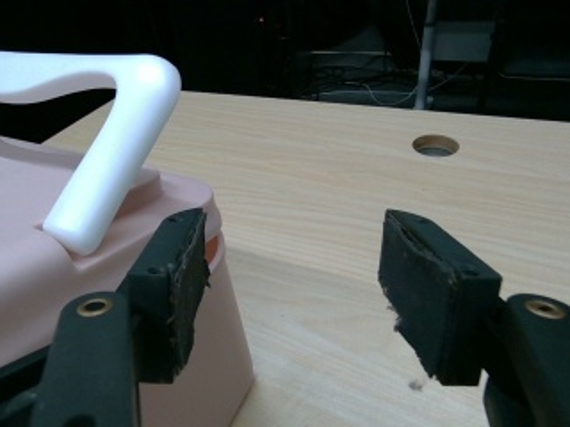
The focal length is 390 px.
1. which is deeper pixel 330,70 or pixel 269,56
Pixel 330,70 is further away.
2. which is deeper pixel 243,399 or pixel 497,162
Pixel 497,162 is further away.
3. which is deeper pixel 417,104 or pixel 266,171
Pixel 417,104 is further away.
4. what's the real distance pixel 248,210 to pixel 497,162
I'd say 10.4 inches.
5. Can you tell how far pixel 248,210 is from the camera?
Looks like 15.6 inches.
